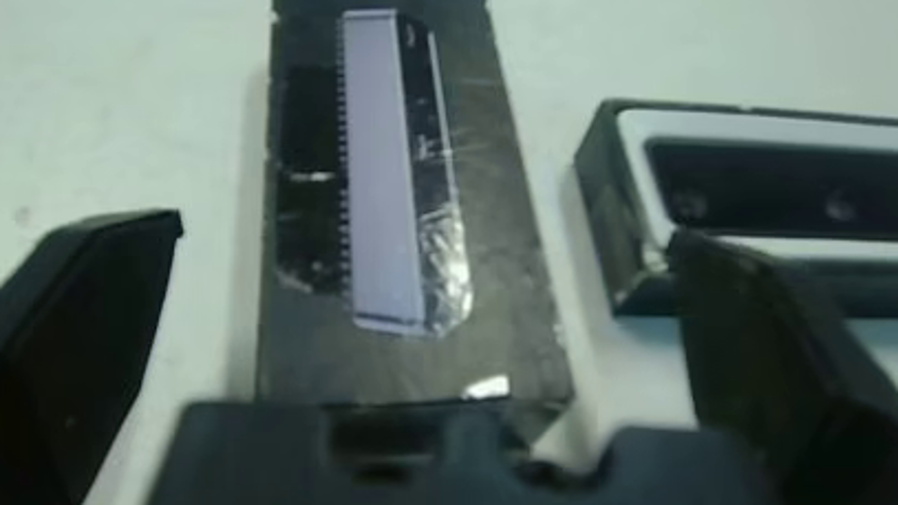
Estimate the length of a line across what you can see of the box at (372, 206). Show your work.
Real size ≈ 5.4 cm
Opposite edges: (266, 202), (533, 213)
Size in pixels = sqrt((533 - 266)^2 + (213 - 202)^2) = 267 px
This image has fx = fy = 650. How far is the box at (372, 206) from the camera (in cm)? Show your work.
Depth = focal length * real size / size in pixels = 650 * 5.4 / 267 = 13.1 cm
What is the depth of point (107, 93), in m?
0.17
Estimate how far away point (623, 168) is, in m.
0.15
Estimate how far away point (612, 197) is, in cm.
15.4
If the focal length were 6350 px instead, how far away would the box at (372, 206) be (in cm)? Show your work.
Depth = focal length * real size / size in pixels = 6350 * 5.4 / 267 = 128.4 cm
